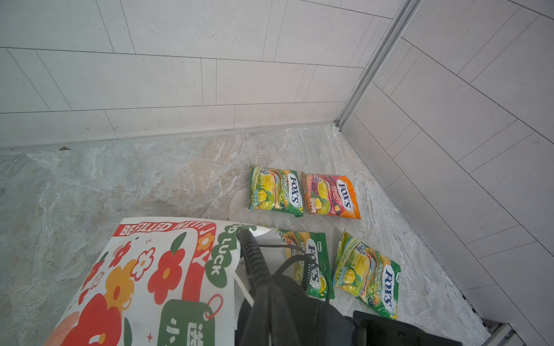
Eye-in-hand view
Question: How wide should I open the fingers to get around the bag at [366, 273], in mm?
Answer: Approximately 156 millimetres.

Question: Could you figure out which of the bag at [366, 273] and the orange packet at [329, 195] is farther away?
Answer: The orange packet is more distant.

